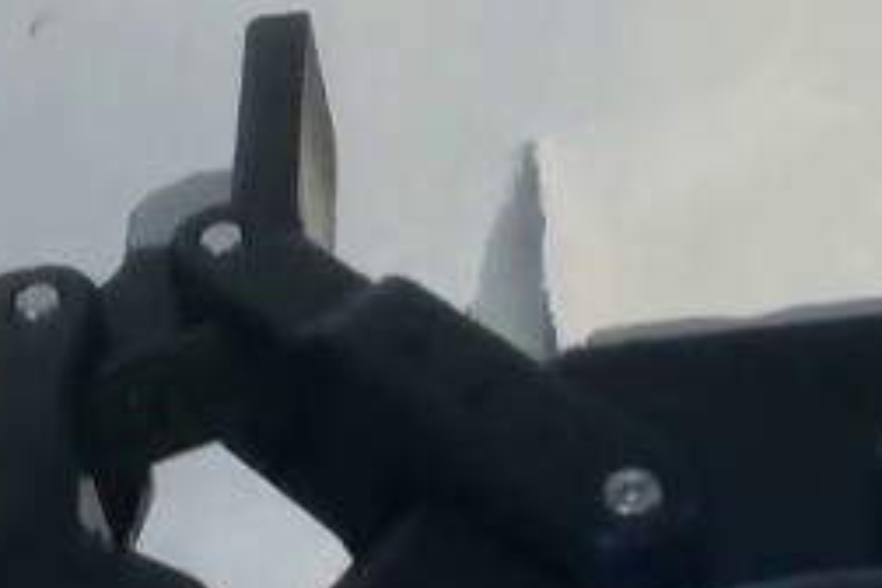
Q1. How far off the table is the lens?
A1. Around 53.5 cm

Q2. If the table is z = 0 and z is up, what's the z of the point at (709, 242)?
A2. Around 0.0 cm

